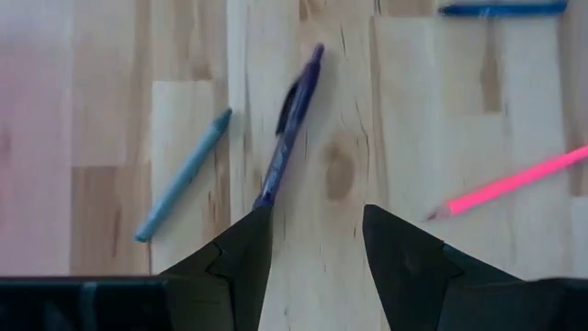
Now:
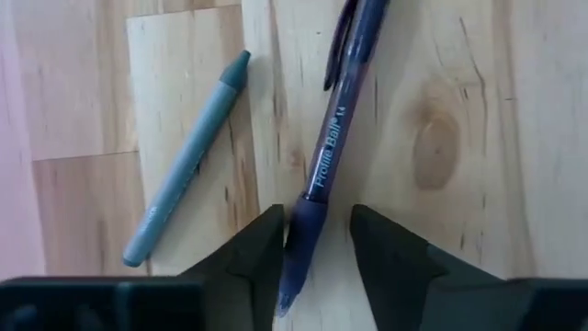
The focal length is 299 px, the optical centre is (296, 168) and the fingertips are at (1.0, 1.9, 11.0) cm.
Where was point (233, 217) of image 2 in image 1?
[213, 210]
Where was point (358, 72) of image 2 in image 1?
[296, 127]
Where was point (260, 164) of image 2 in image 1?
[233, 178]
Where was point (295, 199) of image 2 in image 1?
[254, 200]
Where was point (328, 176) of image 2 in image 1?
[274, 187]
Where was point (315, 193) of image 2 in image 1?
[266, 196]
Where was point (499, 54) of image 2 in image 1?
[375, 121]
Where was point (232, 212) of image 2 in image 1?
[212, 207]
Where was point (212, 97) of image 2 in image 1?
[204, 135]
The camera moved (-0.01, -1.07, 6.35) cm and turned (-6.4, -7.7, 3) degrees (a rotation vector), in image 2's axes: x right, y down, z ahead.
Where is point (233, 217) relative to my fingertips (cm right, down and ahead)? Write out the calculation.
Same point in image 1: (213, 210)
Lens distortion: small
Corrected for the turn = (213, 210) rotated by (6.4, 7.7, -3) degrees = (257, 179)
Shift in y = 179 − 217 = -38 px
Pixels from centre = 179 − 168 = 11 px
Depth = (focal length × move down − pixels from centre × move ahead) ÷ shift = (299 × (-1.07) − 11 × 6.35) ÷ (-38) = (-319.93 − 69.85) ÷ (-38) = -389.78 ÷ (-38) = 10.3 cm
Right of the camera = (x − centre x) × depth ÷ focal length = (233 − 296) × 10.3 ÷ 299 = -2.2 cm
Down from the camera = (y − centre y) × depth ÷ focal length = (217 − 168) × 10.3 ÷ 299 = 1.7 cm
Offset = (right, down, depth) − fingertips = (-2.2, 1.7, 10.3) − (1.0, 1.9, 11.0) = (-3.2, -0.2, -0.7) cm
Between the fingers? maybe
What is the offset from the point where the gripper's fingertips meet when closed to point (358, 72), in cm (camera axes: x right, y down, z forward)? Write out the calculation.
Same point in image 1: (296, 127)
Lens distortion: small
Corrected for the turn = (296, 127) rotated by (6.4, 7.7, -3) degrees = (334, 91)
Shift in x = 334 − 358 = -24 px
Pixels from centre = 334 − 296 = 38 px
Depth = (focal length × move right − pixels from centre × move ahead) ÷ shift = (299 × (-0.01) − 38 × 6.35) ÷ (-24) = (-2.99 − 241.3) ÷ (-24) = -244.29 ÷ (-24) = 10.2 cm
Right of the camera = (x − centre x) × depth ÷ focal length = (358 − 296) × 10.2 ÷ 299 = 2.1 cm
Down from the camera = (y − centre y) × depth ÷ focal length = (72 − 168) × 10.2 ÷ 299 = -3.3 cm
Offset = (right, down, depth) − fingertips = (2.1, -3.3, 10.2) − (1.0, 1.9, 11.0) = (1.1, -5.2, -0.8) cm
Between the fingers? no
